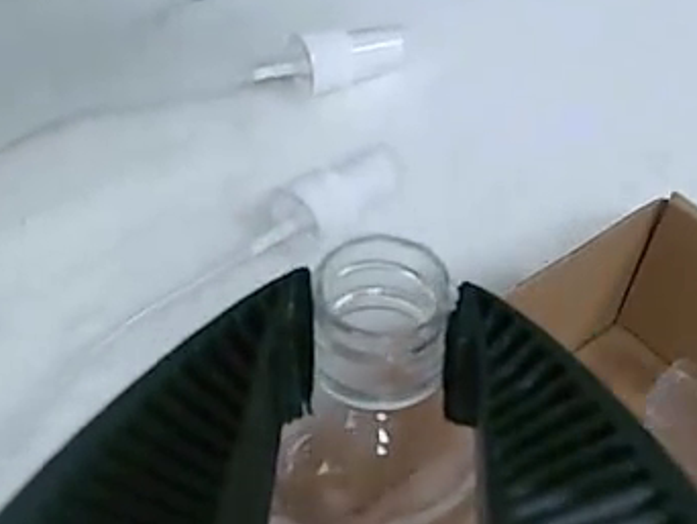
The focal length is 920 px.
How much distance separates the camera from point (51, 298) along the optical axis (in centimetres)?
27.7

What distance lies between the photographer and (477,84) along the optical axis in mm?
356

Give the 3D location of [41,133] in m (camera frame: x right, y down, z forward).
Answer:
(-0.106, -0.045, 0.324)

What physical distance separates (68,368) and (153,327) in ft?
0.08

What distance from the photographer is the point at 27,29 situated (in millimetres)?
365

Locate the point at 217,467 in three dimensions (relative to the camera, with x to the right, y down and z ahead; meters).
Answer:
(-0.014, 0.021, 0.098)

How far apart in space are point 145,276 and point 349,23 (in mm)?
153

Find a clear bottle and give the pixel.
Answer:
[382,290]

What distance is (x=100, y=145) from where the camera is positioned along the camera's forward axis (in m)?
0.32

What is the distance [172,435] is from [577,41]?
1.052 feet

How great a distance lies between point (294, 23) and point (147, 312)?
156mm

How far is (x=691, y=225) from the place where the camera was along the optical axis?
0.24 meters

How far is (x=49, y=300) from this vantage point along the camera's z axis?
0.28 metres

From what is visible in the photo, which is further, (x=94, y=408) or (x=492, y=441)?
(x=94, y=408)

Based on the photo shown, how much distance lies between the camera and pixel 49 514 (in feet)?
0.29

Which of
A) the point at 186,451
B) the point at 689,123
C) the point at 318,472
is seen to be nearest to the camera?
the point at 186,451

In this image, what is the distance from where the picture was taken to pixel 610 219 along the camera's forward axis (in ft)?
1.01

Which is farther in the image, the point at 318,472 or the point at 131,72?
the point at 131,72
